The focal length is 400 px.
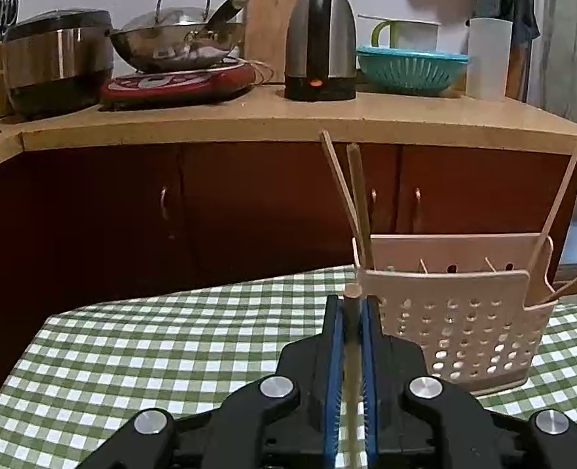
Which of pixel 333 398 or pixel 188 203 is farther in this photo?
pixel 188 203

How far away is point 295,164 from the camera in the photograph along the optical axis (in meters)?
0.648

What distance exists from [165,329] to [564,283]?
5.518ft

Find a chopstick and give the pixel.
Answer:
(353, 441)

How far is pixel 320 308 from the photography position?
1.631ft

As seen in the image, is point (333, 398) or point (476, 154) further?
point (476, 154)

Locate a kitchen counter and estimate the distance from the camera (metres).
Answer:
[287,120], 0.602 metres

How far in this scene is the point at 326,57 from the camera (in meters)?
0.706

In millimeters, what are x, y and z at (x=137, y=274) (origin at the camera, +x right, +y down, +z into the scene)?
(-305, 83, 774)

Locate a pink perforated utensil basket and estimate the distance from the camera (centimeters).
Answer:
[456, 324], 29.8 centimeters

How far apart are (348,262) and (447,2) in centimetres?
83.7

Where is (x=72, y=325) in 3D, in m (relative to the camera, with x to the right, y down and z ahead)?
(-0.277, 0.116, 0.451)

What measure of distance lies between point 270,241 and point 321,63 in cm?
34.2

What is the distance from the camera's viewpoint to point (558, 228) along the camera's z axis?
0.660m

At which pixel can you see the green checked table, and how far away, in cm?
[103,376], 37.9 cm

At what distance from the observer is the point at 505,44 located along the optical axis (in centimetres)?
79.7

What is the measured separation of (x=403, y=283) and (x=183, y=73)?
2.194 ft

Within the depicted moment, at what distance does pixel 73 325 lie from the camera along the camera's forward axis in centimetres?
45.1

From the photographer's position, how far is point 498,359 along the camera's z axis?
32.1cm

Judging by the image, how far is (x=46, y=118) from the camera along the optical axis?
0.741 m

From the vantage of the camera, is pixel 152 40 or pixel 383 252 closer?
pixel 383 252
